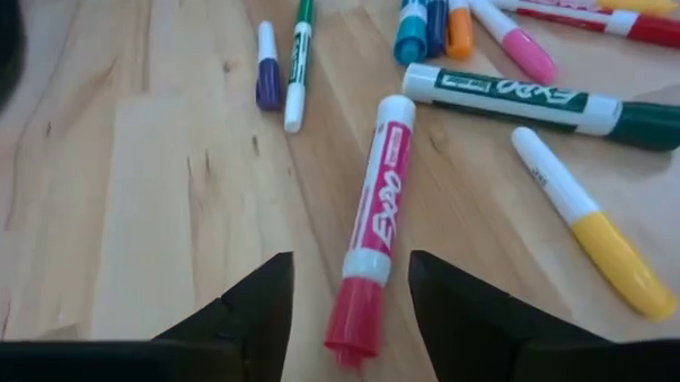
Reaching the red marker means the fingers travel 0.9 centimetres right, 0.2 centimetres up and 2.8 centimetres forward.
